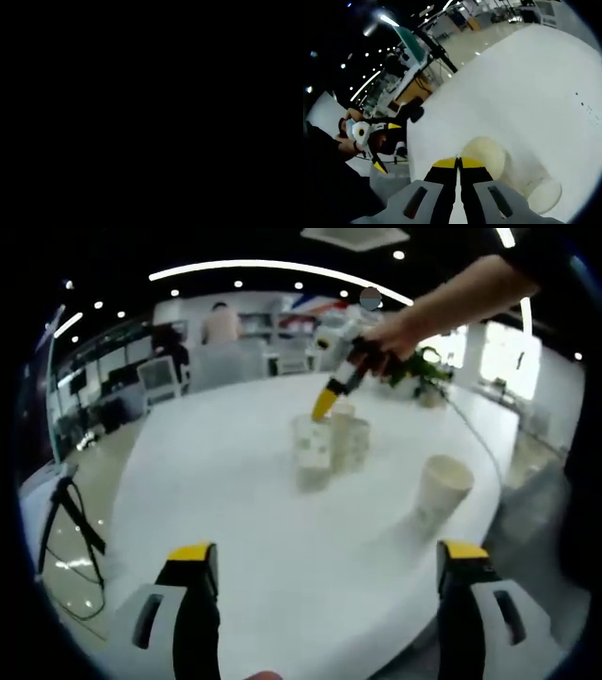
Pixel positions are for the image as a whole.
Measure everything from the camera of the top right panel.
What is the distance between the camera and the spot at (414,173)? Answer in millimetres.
Approx. 298 millimetres
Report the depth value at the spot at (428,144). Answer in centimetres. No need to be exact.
Approx. 33 centimetres
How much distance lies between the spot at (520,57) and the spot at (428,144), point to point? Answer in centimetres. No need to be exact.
Approx. 49 centimetres
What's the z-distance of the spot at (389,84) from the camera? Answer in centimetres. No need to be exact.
Approx. 476 centimetres
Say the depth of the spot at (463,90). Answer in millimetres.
Approx. 376 millimetres
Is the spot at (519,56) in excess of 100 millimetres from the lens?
Yes
